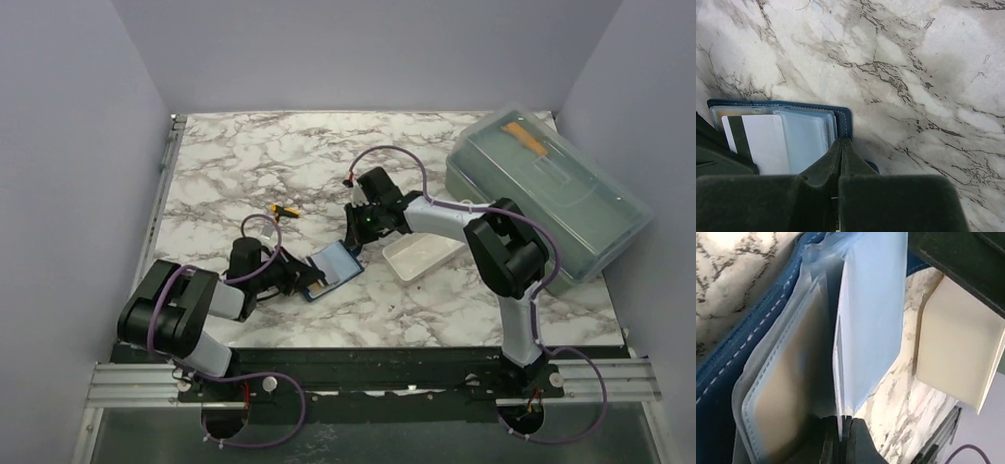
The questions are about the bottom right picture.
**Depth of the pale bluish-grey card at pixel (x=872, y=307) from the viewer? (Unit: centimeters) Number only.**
16.7

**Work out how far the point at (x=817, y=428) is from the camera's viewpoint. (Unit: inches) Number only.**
4.9

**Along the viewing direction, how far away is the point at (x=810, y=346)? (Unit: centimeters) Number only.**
11.7

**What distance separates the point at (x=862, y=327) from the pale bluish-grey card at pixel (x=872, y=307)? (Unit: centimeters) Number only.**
1.0

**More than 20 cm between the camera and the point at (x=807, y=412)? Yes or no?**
No.

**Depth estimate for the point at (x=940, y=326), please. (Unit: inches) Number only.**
10.8

